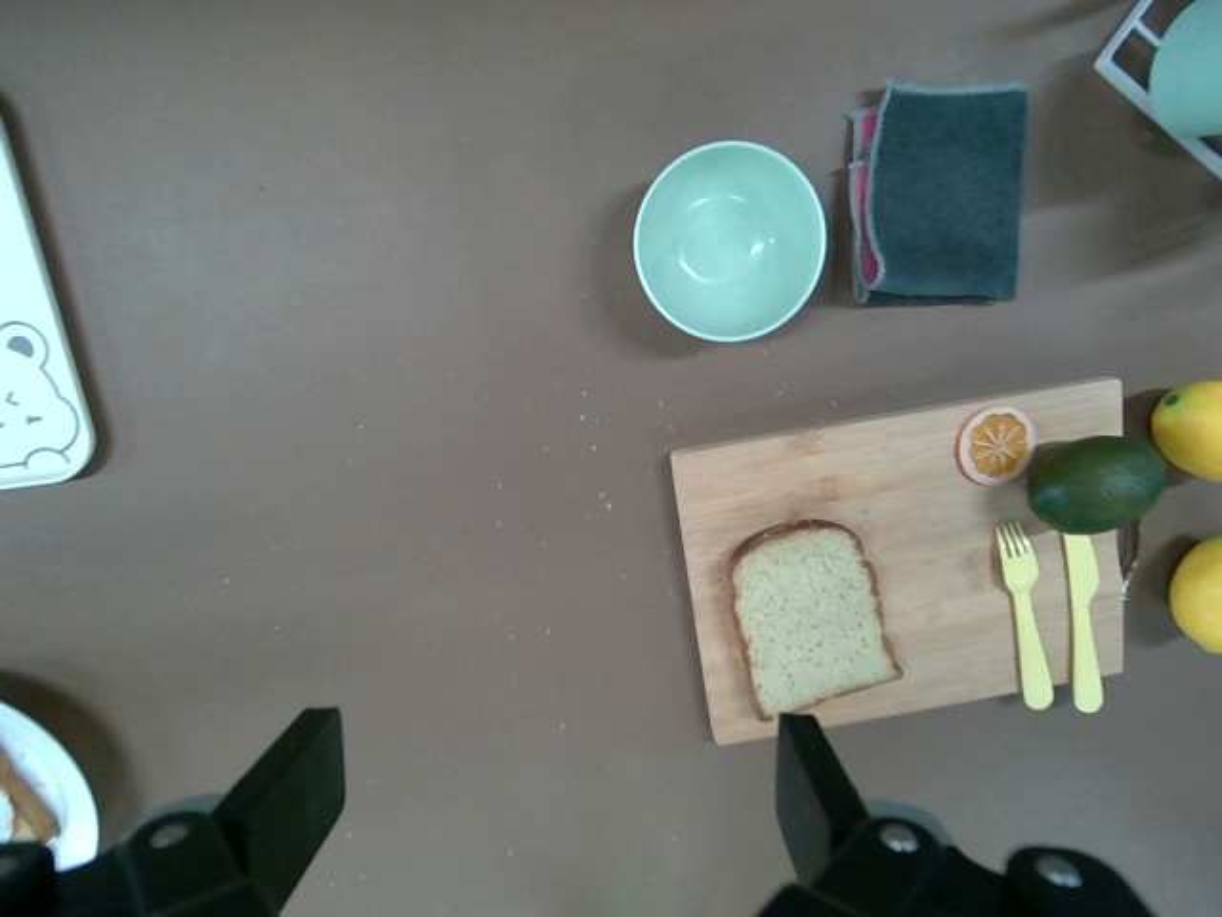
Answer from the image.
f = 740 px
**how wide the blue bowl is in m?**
approx. 0.118 m

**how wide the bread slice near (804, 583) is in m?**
approx. 0.105 m

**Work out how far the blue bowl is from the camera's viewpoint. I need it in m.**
approx. 0.488 m

